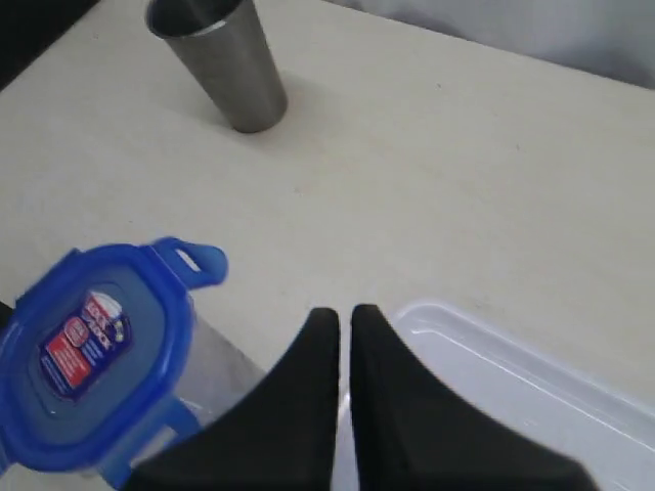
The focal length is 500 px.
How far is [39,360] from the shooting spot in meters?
0.200

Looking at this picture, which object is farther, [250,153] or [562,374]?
[250,153]

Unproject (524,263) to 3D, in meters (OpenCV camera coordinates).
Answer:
(0.139, 0.027, 0.357)

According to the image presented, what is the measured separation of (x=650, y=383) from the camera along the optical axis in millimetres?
299

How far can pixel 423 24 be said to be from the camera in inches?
20.39

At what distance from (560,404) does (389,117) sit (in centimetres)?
27.0

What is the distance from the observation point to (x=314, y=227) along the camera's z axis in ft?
1.367

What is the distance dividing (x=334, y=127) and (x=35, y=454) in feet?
1.162

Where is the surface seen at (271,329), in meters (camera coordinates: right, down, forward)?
(-0.041, 0.078, 0.378)

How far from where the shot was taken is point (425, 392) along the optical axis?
0.077m

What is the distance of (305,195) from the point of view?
43.6cm

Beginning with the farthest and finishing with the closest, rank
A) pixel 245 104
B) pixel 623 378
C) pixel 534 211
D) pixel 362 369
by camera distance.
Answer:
1. pixel 245 104
2. pixel 534 211
3. pixel 623 378
4. pixel 362 369

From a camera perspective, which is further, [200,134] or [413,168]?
[200,134]

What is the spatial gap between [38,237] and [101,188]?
73 millimetres

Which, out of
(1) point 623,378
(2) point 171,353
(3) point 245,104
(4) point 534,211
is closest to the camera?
(2) point 171,353

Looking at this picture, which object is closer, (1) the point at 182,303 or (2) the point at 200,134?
(1) the point at 182,303

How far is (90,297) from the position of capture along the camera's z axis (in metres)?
0.208

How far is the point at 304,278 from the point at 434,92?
0.692 feet

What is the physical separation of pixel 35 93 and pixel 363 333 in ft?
2.138

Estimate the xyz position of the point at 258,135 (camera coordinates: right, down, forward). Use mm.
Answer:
(-66, -87, 487)

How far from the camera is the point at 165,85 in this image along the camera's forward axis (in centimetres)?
56.1

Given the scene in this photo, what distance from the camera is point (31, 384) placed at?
19.5cm
